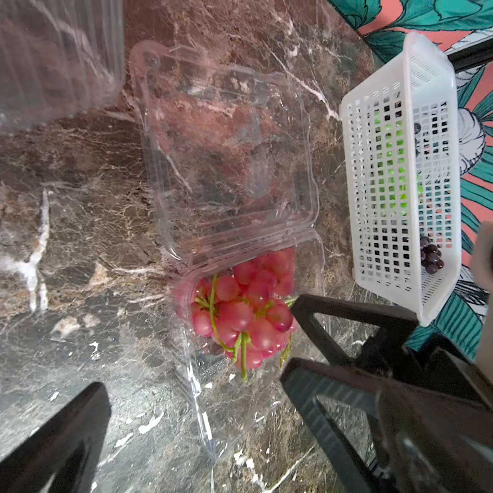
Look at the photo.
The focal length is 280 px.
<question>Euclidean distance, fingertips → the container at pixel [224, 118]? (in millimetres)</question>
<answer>236</answer>
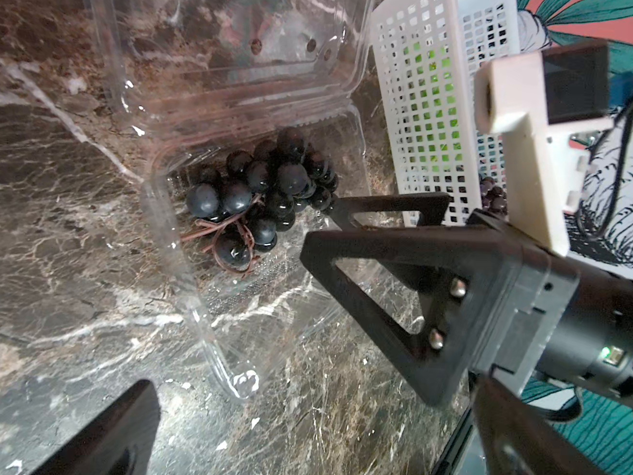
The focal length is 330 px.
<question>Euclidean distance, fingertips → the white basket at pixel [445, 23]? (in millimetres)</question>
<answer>307</answer>
